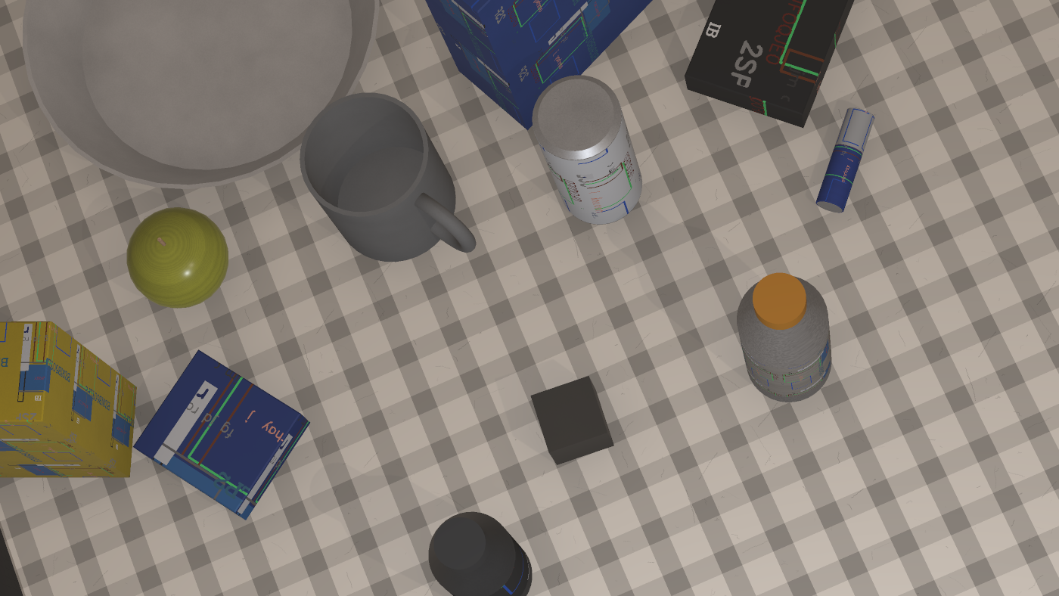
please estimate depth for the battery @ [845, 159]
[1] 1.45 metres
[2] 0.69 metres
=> 1
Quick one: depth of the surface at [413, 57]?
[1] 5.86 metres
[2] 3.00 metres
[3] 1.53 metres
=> 3
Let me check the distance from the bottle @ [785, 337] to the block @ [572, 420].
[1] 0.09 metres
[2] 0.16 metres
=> 2
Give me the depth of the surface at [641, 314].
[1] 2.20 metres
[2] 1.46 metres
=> 2
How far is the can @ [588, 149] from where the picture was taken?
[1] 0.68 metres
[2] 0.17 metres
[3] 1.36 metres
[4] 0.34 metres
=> 3
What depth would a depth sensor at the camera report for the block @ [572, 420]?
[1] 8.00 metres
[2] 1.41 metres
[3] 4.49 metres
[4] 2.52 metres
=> 2
